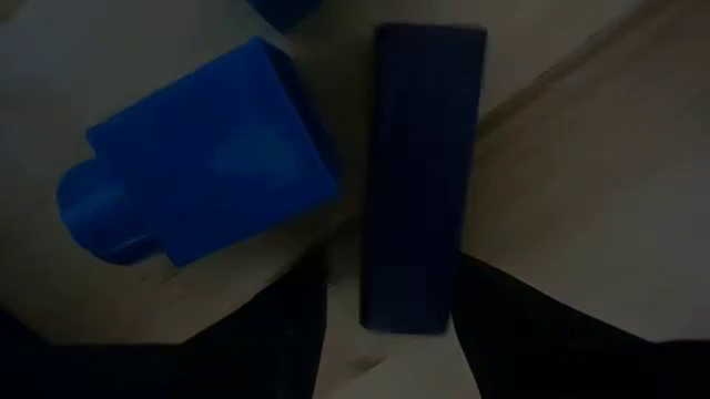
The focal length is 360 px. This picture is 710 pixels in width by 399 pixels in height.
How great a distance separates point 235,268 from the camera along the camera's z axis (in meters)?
0.106

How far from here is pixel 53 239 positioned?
0.103 m

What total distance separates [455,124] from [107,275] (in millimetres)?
108

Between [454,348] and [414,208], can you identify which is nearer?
[414,208]

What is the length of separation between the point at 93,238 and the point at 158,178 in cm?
2.1

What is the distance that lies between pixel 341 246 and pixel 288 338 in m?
0.042

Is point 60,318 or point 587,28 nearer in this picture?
point 587,28

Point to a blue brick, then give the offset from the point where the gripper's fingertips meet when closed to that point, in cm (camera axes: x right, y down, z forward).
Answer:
(212,156), offset (-3.6, -2.7, -4.5)

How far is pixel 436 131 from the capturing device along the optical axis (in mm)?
75

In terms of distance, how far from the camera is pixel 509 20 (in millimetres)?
85

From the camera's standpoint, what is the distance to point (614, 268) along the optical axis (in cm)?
10.7

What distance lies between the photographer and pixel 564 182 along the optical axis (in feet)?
0.323

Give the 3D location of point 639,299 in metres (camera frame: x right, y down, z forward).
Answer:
(0.088, 0.030, 0.111)

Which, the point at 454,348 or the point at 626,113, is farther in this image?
the point at 454,348

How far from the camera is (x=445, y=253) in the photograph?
0.274ft

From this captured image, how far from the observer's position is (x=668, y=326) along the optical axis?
0.114 meters

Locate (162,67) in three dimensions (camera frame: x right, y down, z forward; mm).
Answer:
(-48, -34, 88)
